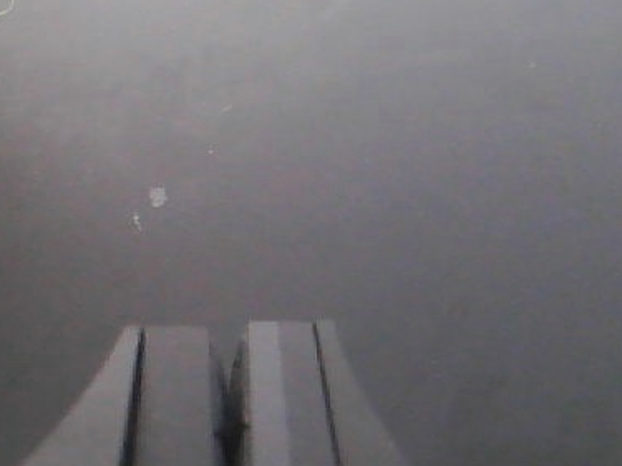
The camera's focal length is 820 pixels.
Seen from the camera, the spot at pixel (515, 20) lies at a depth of 46.2 cm.
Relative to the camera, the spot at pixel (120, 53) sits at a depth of 47.6 cm.
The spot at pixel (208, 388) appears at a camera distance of 10.2 cm.
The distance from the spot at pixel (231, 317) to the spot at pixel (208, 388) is 20.4 cm.
